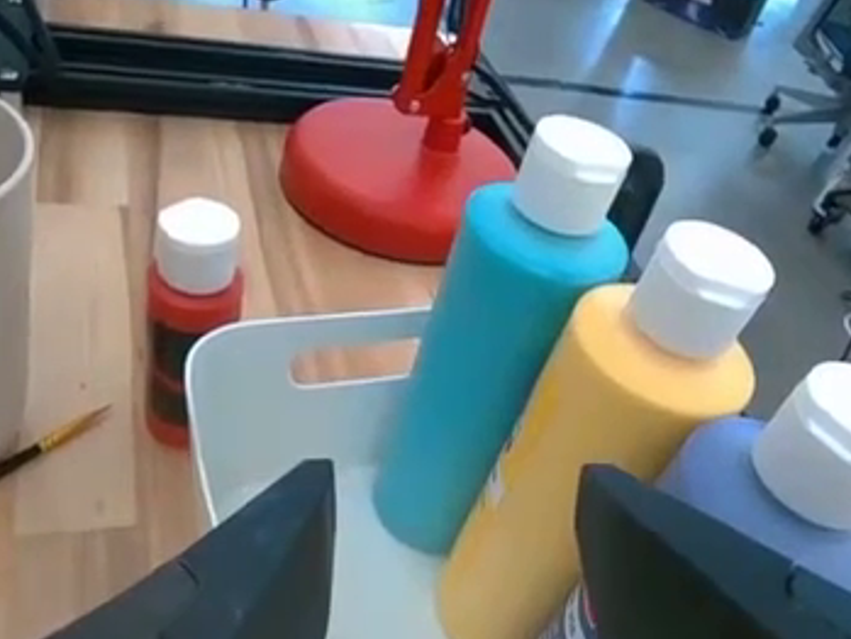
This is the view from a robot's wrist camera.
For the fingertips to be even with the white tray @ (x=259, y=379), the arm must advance 16.0cm.
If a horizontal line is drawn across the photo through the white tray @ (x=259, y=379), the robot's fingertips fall below it.
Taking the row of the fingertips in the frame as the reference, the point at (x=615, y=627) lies below it.
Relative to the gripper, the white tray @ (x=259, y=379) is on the left.
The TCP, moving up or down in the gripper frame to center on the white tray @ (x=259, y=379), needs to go 3.7cm down.
